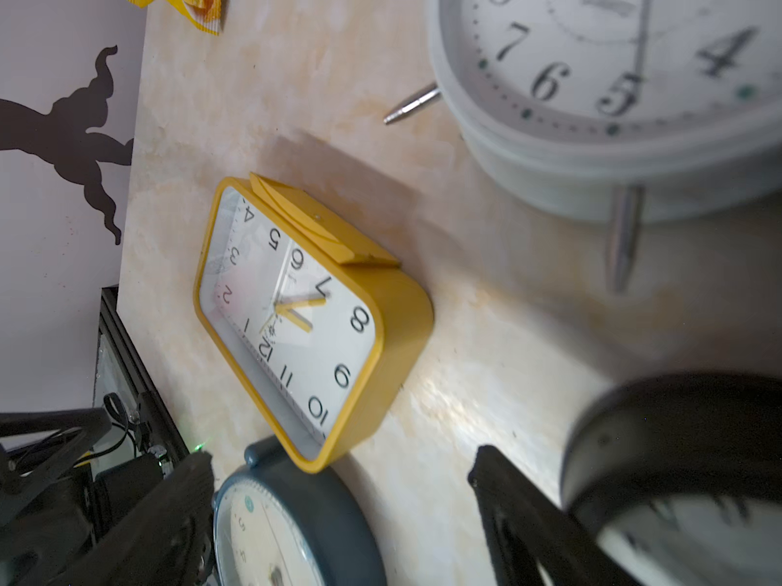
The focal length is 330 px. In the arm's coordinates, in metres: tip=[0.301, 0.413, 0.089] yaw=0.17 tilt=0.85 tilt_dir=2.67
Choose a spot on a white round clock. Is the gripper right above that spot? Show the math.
White round clock: at (665, 96)
Spot straight below the gripper: (451, 403)
Error right in the image ≈ 0.067 m
Error up in the image ≈ 0.087 m
Image right, in the arm's axes = (cos(yaw), sin(yaw)) = (cos(0.17), sin(0.17)) = (0.986, 0.169)
Image up, in the arm's axes = (-sin(yaw), cos(yaw)) = (-0.169, 0.986)
Move = error right × image right + error up × image up = 0.067 × (0.986, 0.169) + 0.087 × (-0.169, 0.986) = (0.051, 0.097) m
Goal = tip + move = (0.301, 0.413) + (0.051, 0.097) = (0.352, 0.510) m
Length of the move = √(0.051² + 0.097²) = 0.110 m
Lined up (within 0.02 m)? 0.110 ≥ 0.02, so no
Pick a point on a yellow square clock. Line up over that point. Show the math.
Yellow square clock: at (314, 312)
Spot straight below the gripper: (451, 403)
Error right in the image ≈ -0.059 m
Error up in the image ≈ 0.036 m
Image right, in the arm's axes = (cos(yaw), sin(yaw)) = (cos(0.17), sin(0.17)) = (0.986, 0.169)
Image up, in the arm's axes = (-sin(yaw), cos(yaw)) = (-0.169, 0.986)
Move = error right × image right + error up × image up = -0.059 × (0.986, 0.169) + 0.036 × (-0.169, 0.986) = (-0.064, 0.026) m
Goal = tip + move = (0.301, 0.413) + (-0.064, 0.026) = (0.237, 0.439) m
Length of the move = √((-0.064)² + 0.026²) = 0.069 m
Lined up already (within 0.02 m)? 0.069 ≥ 0.02, so no
